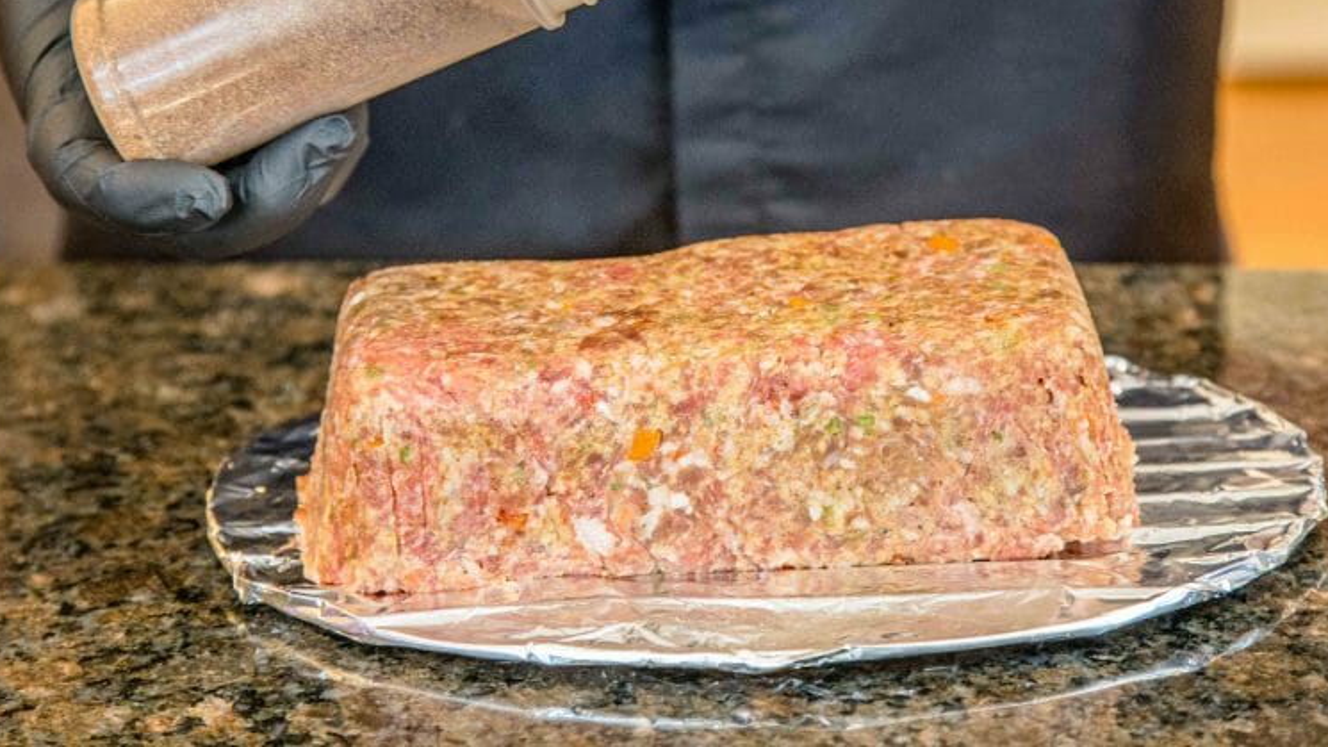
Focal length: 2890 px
Operator: Is point (706, 141) farther from the camera than point (974, 580), or is it the other way around?
Robot: point (706, 141)
Operator: Measure how far the meatloaf loaf shape at (719, 412) and the aluminum foil sheet at (833, 615) are from each other. [millimetres] Leave out the unit.
Robot: 60
Operator: Distance from point (706, 141) to point (523, 503) (millimetres)? Leave out the unit.
Robot: 294
Operator: Estimate the camera's range to the meatloaf loaf shape. [millimetres] Leave out the unit.
Robot: 739
